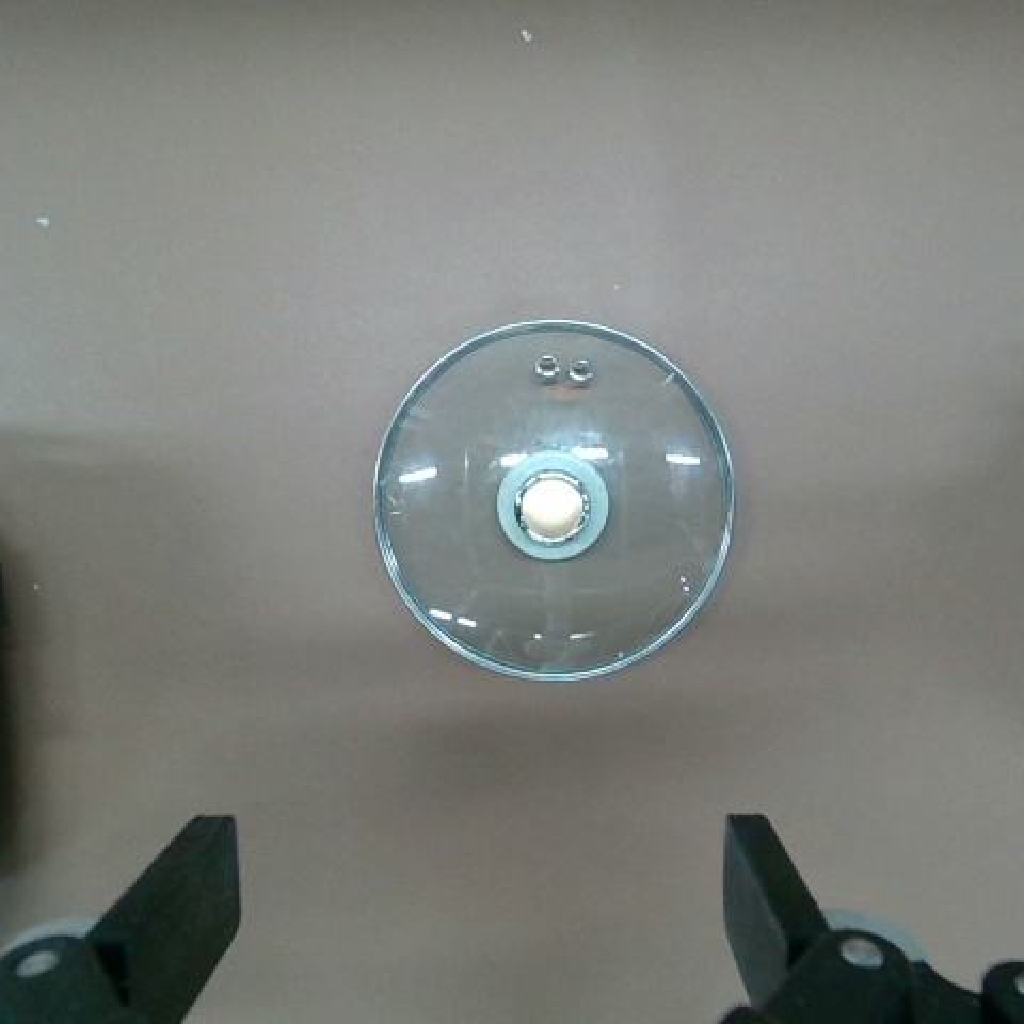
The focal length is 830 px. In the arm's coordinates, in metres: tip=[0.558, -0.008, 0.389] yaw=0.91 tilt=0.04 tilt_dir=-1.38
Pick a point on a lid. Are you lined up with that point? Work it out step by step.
Lid: pixel (555, 481)
Spot straight below the gripper: (533, 555)
Offset right in the image: about 0.014 m
Offset up in the image: about 0.047 m
Image right, in the arm's axes = (cos(yaw), sin(yaw)) = (cos(0.91), sin(0.91)) = (0.614, 0.790)
Image up, in the arm's axes = (-sin(yaw), cos(yaw)) = (-0.790, 0.614)
Move = offset right * image right + offset up * image up = 0.014 * (0.614, 0.790) + 0.047 * (-0.790, 0.614) = (-0.029, 0.040) m
New position = tip + move = (0.558, -0.008) + (-0.029, 0.040) = (0.529, 0.032) m
Distance to move = sqrt((-0.029)^2 + 0.040^2) = 0.049 m
Lined up (within 0.02 m)? 0.049 >= 0.02, so no
